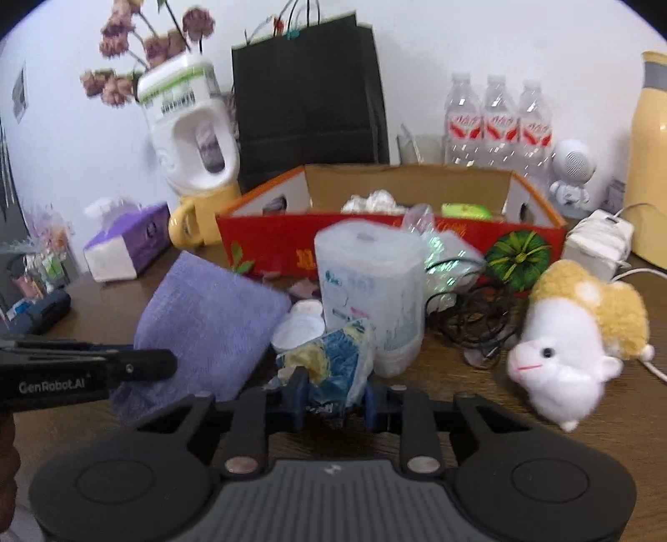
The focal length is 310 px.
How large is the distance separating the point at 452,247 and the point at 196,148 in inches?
15.02

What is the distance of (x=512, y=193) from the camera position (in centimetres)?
35.5

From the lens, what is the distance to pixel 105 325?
0.280 metres

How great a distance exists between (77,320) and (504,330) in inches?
18.51

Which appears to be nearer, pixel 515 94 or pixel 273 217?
pixel 273 217

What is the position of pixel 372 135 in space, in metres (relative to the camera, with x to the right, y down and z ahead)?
(0.056, -0.248, 0.418)

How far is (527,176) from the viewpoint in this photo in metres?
0.424

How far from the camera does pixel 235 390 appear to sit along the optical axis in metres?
0.183

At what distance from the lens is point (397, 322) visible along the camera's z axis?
167 millimetres

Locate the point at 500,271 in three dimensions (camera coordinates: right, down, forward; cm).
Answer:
(13.5, -2.4, 22.8)

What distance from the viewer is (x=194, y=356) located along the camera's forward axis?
17.9 cm

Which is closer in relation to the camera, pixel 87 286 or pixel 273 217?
pixel 273 217

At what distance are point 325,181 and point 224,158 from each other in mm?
161

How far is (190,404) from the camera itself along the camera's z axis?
8.1 centimetres

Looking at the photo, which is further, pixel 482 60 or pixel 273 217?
pixel 482 60

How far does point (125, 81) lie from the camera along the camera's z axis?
0.381m

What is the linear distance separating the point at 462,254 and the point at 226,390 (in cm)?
17.4

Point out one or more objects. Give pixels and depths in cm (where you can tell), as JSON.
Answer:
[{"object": "clear plastic canister", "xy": [371, 292]}, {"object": "black paper bag", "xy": [309, 96], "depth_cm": 41.8}, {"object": "white crumpled wad", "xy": [371, 202], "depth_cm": 40.6}]
